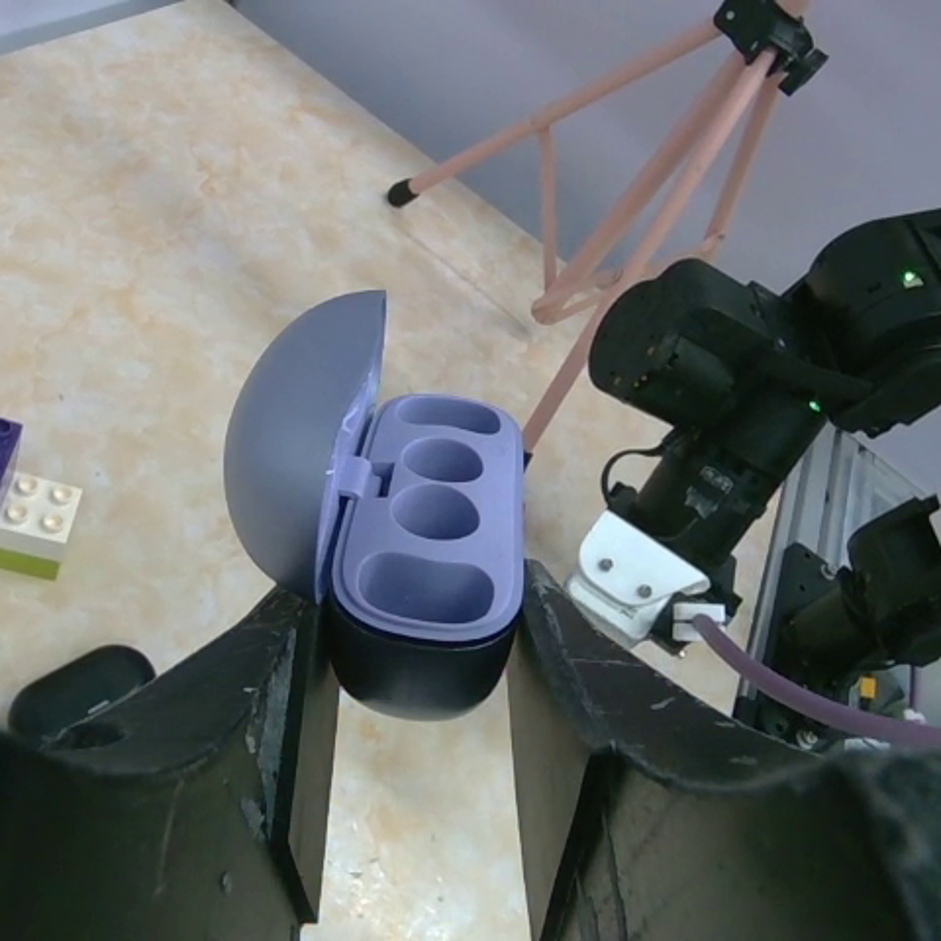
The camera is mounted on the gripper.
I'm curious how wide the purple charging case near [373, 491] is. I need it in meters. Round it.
About 0.06 m, judging by the image.
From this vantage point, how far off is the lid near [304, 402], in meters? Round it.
The lid near [304, 402] sits about 0.12 m away.
